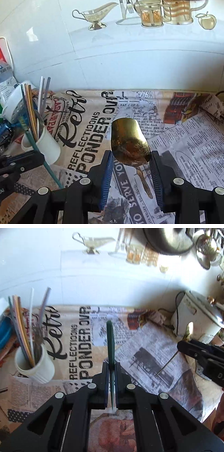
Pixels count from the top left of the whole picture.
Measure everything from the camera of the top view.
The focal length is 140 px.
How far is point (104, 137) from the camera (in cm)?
38.0
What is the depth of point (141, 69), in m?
0.38
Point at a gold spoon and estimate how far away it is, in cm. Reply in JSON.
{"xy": [128, 143], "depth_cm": 10.8}
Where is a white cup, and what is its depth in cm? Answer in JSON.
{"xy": [47, 146], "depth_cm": 31.4}
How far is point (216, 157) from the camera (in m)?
0.28
